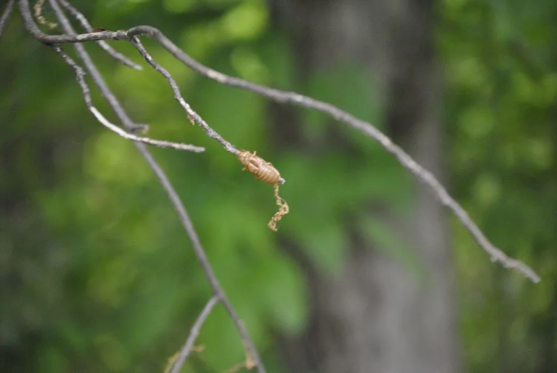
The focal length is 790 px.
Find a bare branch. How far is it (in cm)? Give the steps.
Pixel: (183, 102)
Endpoints: (131, 41), (281, 183)
Span in the image = √((281 − 131)² + (183 − 41)²) = 207 px
Real span ≈ 8.9 cm
Distance = focal length × real span / span in the image = 790 × 8.9 / 207 = 34.0 cm
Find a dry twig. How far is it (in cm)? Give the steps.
Pixel: (113, 126)
Endpoints: (51, 46), (201, 152)
Span in the image = √((201 − 51)² + (152 − 46)²) = 184 px
Real span ≈ 8.4 cm
Distance = focal length × real span / span in the image = 790 × 8.4 / 184 = 36.1 cm
